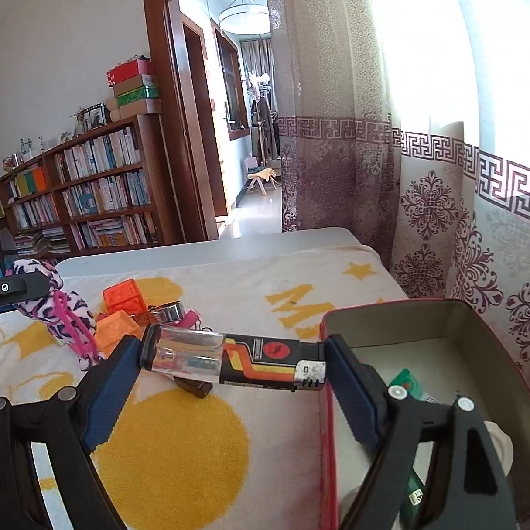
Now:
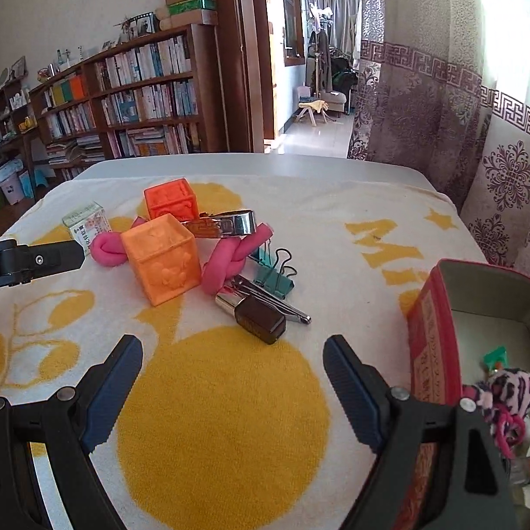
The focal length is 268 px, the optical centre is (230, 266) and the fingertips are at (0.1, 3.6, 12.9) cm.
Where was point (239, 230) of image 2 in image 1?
[174, 318]
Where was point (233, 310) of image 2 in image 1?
[173, 377]
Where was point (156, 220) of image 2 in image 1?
[113, 315]
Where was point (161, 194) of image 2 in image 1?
[116, 293]
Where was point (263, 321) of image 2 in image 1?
[194, 381]
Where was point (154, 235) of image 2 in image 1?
[112, 327]
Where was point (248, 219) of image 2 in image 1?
[177, 309]
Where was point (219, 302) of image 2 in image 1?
[163, 372]
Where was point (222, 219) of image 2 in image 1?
[159, 311]
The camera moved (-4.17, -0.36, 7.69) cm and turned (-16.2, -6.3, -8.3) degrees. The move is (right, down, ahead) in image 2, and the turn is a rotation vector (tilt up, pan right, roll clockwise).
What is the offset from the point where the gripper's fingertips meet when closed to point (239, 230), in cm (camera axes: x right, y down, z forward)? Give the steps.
Same point in image 1: (174, 318)
Lens distortion: too large to triangulate
Estimated depth ≈ 21.8 cm
Right of the camera = (x − centre x) × depth ÷ focal length = (239 − 230) × 21.8 ÷ 268 = 0.7 cm
Down from the camera = (y − centre y) × depth ÷ focal length = (230 − 266) × 21.8 ÷ 268 = -2.9 cm
Offset = (right, down, depth) − fingertips = (0.7, -2.9, 21.8) − (0.1, 3.6, 12.9) = (0.6, -6.5, 8.9) cm
Between the fingers? no
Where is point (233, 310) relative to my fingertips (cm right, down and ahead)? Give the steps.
Same point in image 1: (173, 377)
Lens distortion: too large to triangulate
Estimated depth ≈ 20.5 cm
Right of the camera = (x − centre x) × depth ÷ focal length = (233 − 230) × 20.5 ÷ 268 = 0.2 cm
Down from the camera = (y − centre y) × depth ÷ focal length = (310 − 266) × 20.5 ÷ 268 = 3.4 cm
Offset = (right, down, depth) − fingertips = (0.2, 3.4, 20.5) − (0.1, 3.6, 12.9) = (0.1, -0.2, 7.6) cm
Between the fingers? no
